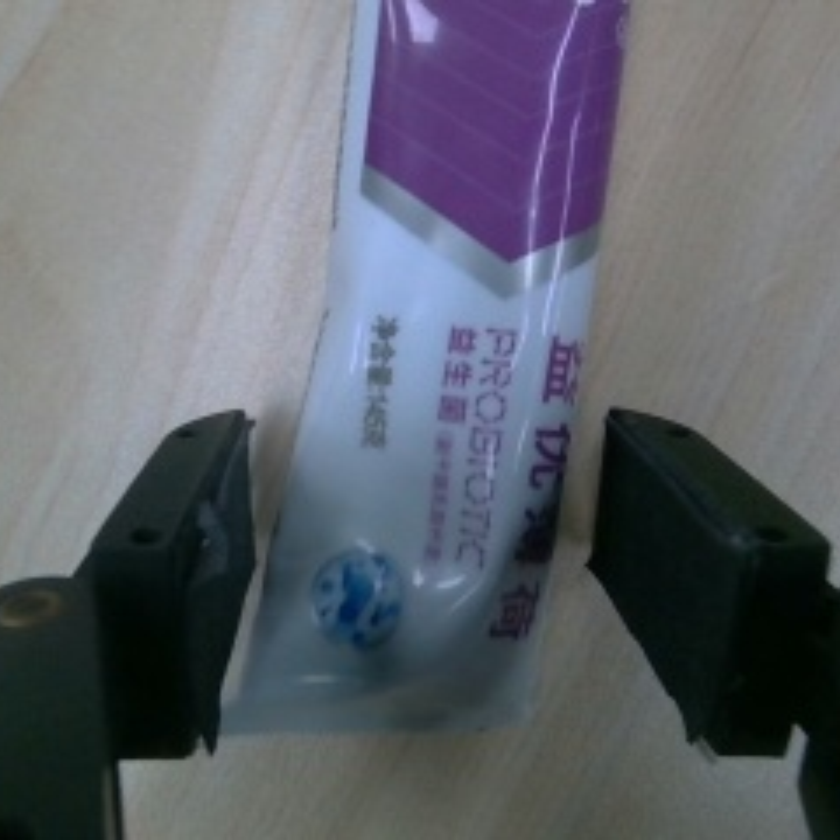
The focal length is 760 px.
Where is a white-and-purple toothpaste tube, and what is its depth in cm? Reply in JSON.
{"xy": [411, 544], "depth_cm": 9.6}
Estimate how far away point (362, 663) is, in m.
0.096
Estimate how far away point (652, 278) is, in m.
0.114
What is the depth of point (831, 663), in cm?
6.6
